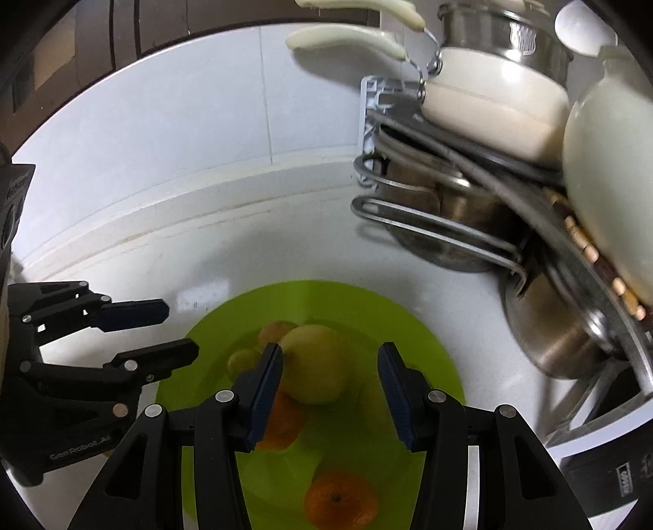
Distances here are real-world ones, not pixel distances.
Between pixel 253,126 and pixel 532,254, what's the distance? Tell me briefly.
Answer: 0.340 m or so.
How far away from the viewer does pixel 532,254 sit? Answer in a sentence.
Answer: Pixel 532,254 sits about 0.167 m away.
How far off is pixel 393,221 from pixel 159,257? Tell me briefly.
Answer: Roughly 0.277 m.
